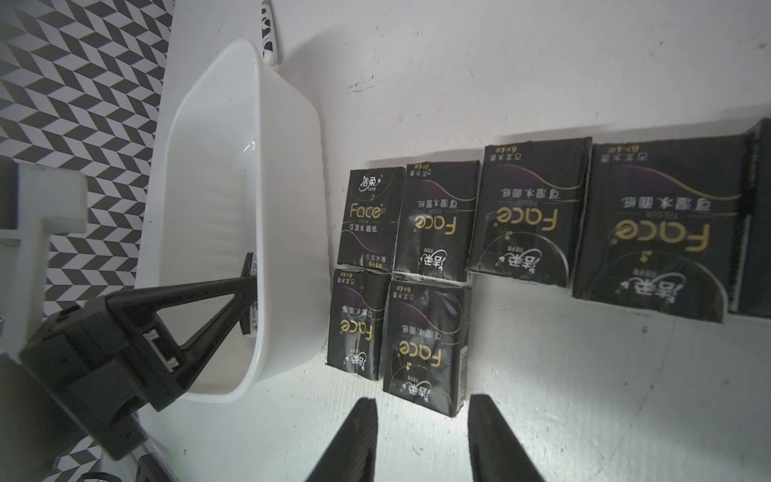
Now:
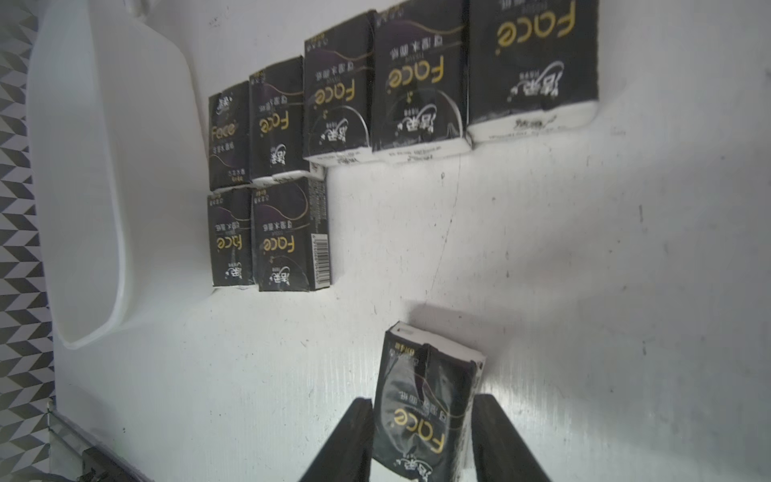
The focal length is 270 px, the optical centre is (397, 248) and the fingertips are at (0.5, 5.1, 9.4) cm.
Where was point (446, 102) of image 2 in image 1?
[709, 279]
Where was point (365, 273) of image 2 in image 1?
[513, 403]
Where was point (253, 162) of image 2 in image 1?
[398, 254]
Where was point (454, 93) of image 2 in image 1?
[720, 272]
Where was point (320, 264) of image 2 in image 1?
[462, 383]
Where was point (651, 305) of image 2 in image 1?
out of view
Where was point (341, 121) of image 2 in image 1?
[530, 249]
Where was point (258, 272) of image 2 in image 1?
[384, 369]
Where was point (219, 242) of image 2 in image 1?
[343, 323]
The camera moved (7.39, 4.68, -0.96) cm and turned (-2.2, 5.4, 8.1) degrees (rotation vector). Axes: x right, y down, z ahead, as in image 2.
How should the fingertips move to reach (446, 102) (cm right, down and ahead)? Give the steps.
Same point in image 1: (709, 279)
Lens distortion: small
Corrected for the turn = (709, 279) rotated by (2.2, -5.4, -8.1) degrees = (656, 228)
Shift in x = 656 - 446 = 210 px
Pixels from centre = 656 - 397 = 259 px
Depth = (focal length * move right - pixels from centre * move ahead) / shift = (270 * 7.39 - 259 * (-0.96)) / 210 = (1995.3 - (-248.64)) / 210 = 2243.94 / 210 = 10.7 cm
Right of the camera: about 1.9 cm
Down from the camera: about -5.4 cm
From the fingertips = (right, down, depth) - fingertips = (1.9, -5.4, 10.7) - (0.5, 5.1, 9.4) = (1.4, -10.5, 1.3) cm
Between the fingers? no
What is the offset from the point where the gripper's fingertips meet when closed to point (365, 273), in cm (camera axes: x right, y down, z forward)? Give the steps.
Same point in image 1: (513, 403)
Lens distortion: small
Corrected for the turn = (513, 403) rotated by (2.2, -5.4, -8.1) degrees = (501, 369)
Shift in x = 501 - 365 = 136 px
Pixels from centre = 501 - 397 = 104 px
Depth = (focal length * move right - pixels from centre * move ahead) / shift = (270 * 7.39 - 104 * (-0.96)) / 136 = (1995.3 - (-99.84)) / 136 = 2095.14 / 136 = 15.4 cm
Right of the camera = (x - centre x) * depth / focal length = (365 - 397) * 15.4 / 270 = -1.8 cm
Down from the camera = (y - centre y) * depth / focal length = (273 - 248) * 15.4 / 270 = 1.4 cm
From the fingertips = (right, down, depth) - fingertips = (-1.8, 1.4, 15.4) - (0.5, 5.1, 9.4) = (-2.3, -3.7, 6.0) cm
Between the fingers? no
